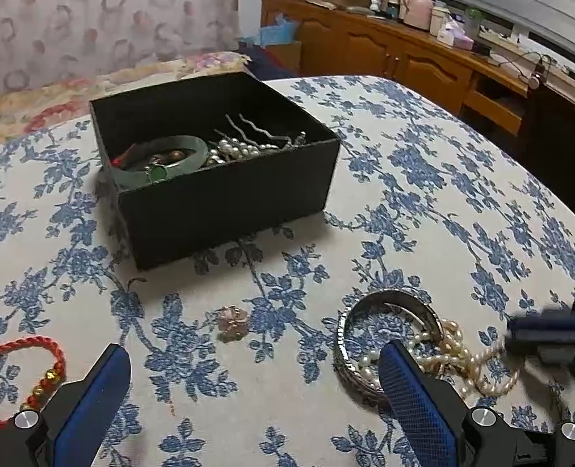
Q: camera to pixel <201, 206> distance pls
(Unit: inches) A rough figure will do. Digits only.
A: 7
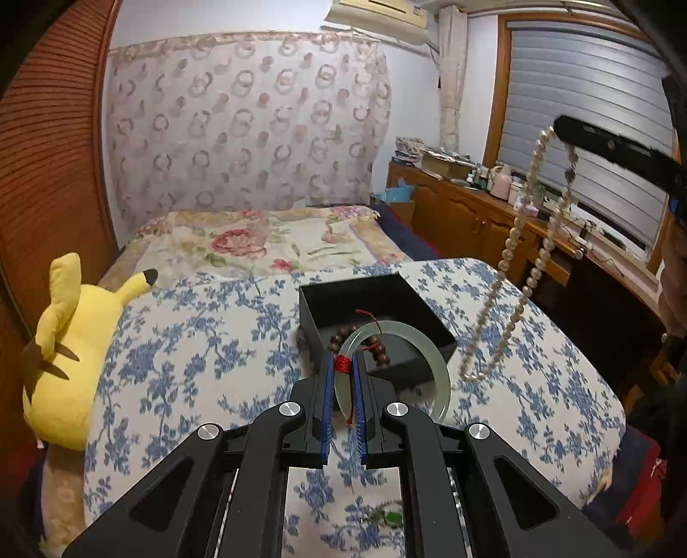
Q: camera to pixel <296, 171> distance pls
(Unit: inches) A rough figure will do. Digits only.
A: 78
